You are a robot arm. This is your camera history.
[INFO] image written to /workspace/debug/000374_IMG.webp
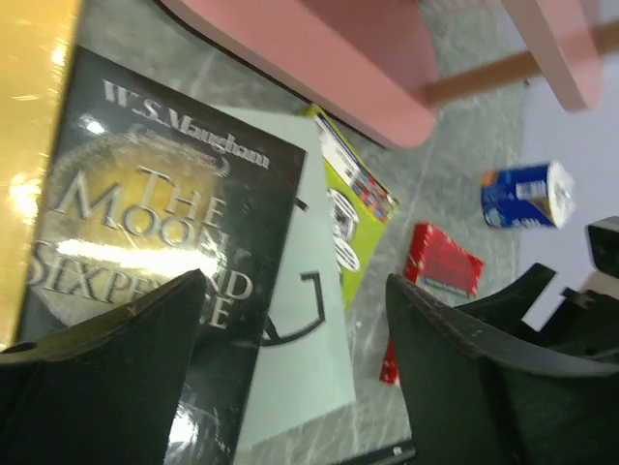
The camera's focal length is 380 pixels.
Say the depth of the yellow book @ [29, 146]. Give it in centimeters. That's 16.2 centimeters.
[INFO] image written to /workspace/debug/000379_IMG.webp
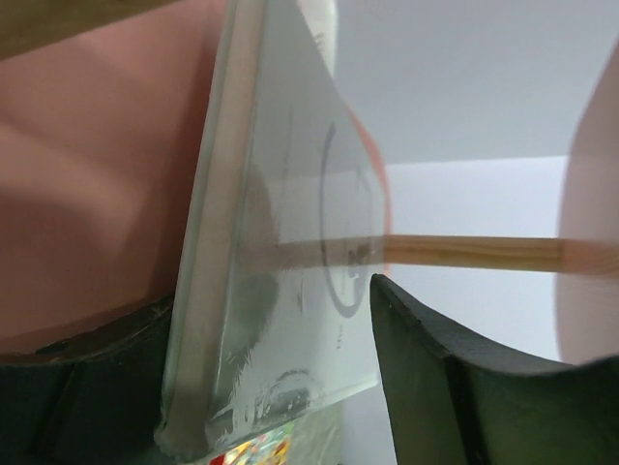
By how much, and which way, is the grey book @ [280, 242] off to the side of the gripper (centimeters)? Maybe 0.4 centimeters to the left.
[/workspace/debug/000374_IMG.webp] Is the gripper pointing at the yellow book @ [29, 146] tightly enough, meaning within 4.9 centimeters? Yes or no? no
